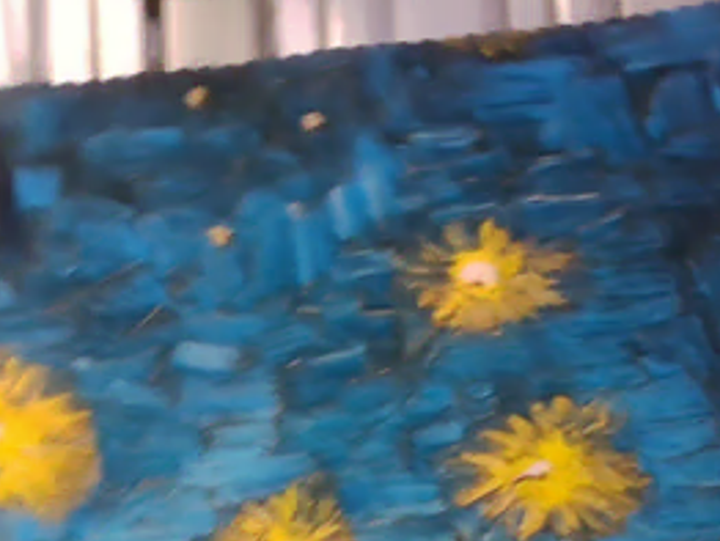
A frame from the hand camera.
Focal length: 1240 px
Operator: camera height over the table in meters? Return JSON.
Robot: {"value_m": 0.41}
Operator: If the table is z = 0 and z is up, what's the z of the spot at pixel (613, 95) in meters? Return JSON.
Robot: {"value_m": 0.00}
